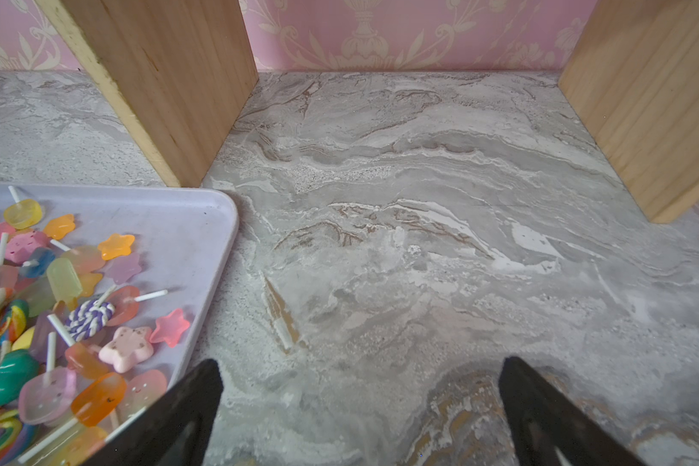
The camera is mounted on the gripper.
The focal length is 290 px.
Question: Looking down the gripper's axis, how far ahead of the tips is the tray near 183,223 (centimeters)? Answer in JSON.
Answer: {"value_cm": 13.6}

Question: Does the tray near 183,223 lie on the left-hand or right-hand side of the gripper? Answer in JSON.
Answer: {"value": "left"}

